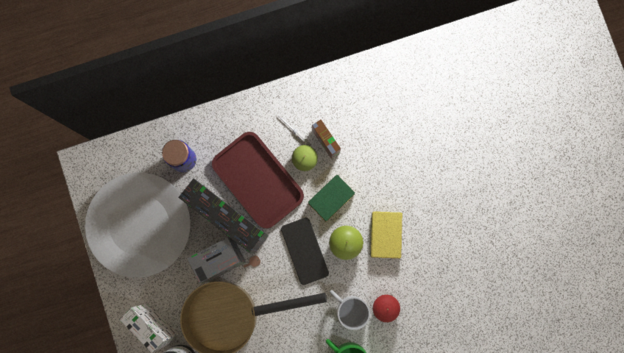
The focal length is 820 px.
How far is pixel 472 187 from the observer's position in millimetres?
1977

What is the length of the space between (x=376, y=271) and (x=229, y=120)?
1.678 feet

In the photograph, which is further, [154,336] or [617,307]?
[617,307]

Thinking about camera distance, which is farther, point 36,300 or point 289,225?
point 36,300

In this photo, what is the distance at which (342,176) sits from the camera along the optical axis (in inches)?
77.94

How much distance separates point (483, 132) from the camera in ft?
6.535

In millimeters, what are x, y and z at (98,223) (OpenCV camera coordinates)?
(-511, 114, 1955)

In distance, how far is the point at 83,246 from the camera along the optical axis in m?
2.798

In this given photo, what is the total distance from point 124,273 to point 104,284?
0.062 meters

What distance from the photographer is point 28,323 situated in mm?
2769

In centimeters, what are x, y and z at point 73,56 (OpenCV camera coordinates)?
(-84.1, -42.1, 287.1)

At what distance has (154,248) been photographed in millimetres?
1956

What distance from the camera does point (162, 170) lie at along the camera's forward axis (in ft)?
6.498

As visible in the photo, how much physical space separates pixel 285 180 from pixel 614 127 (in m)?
0.814

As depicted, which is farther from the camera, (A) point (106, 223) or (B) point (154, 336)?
(A) point (106, 223)

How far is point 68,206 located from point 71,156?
881 mm

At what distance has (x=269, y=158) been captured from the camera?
1.981m
